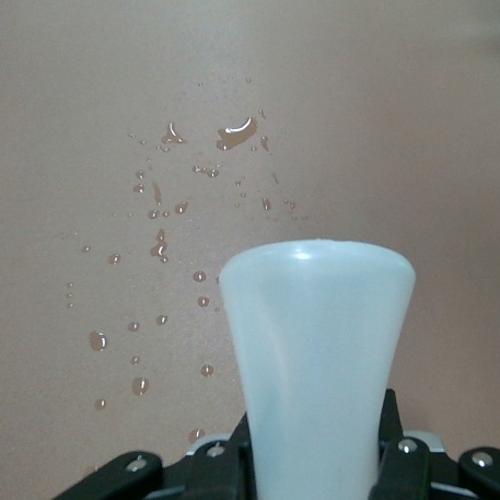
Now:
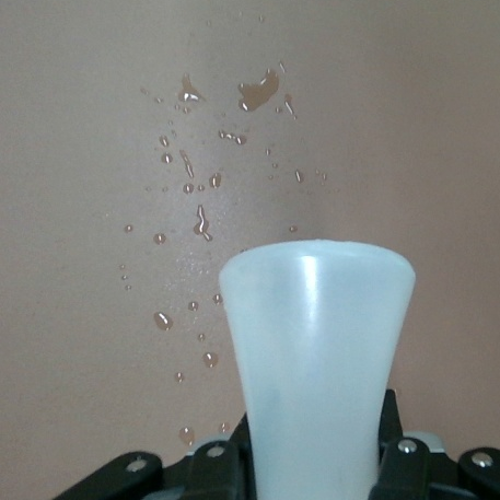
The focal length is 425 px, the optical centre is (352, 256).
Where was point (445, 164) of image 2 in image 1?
[423, 195]
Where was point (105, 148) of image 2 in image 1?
[83, 180]
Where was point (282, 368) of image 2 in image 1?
moved
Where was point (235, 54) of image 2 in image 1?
[220, 106]
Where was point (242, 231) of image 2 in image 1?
[199, 254]
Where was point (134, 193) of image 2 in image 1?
[99, 217]
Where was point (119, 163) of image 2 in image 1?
[93, 192]
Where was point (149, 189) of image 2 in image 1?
[115, 215]
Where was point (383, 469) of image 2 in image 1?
on the gripper
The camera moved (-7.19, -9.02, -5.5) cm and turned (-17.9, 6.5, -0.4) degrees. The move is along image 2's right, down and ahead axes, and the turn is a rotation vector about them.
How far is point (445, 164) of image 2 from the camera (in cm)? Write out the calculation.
Same point in image 1: (423, 195)
Lens distortion: small
With the camera's turn undone = (423, 195) rotated by (17.9, -6.5, 0.4) degrees = (379, 50)
Shift in y = 50 - 164 = -114 px
Pixels from centre = 50 - 256 = -206 px
Depth = (focal length · move down - pixels from centre · move ahead) / shift = (425 · (-9.02) - (-206) · (-5.5)) / (-114) = (-3833.5 - 1133) / (-114) = -4966.5 / (-114) = 43.6 cm
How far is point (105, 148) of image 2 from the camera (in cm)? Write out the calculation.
Same point in image 1: (83, 180)
Lens distortion: small
With the camera's turn undone = (83, 180) rotated by (17.9, -6.5, 0.4) degrees = (-29, 12)
Shift in y = 12 - 148 = -136 px
Pixels from centre = 12 - 256 = -244 px
Depth = (focal length · move down - pixels from centre · move ahead) / shift = (425 · (-9.02) - (-244) · (-5.5)) / (-136) = (-3833.5 - 1342) / (-136) = -5175.5 / (-136) = 38.1 cm
